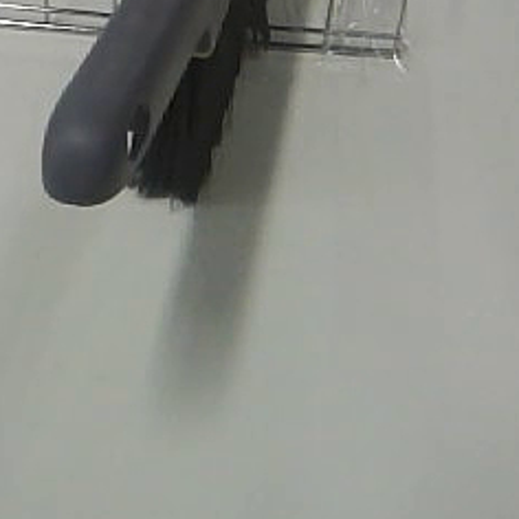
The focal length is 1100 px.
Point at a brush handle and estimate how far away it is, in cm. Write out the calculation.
Pixel: (115, 97)
Edge pixels: (117, 8), (192, 55)
Apparent size = √((192 − 117)² + (55 − 8)²) = 89 px
True size ≈ 2.9 cm
Depth = focal length × true size / apparent size = 1100 × 2.9 / 89 = 35.8 cm
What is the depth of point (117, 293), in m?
0.460
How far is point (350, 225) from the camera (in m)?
0.487
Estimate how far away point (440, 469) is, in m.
0.405
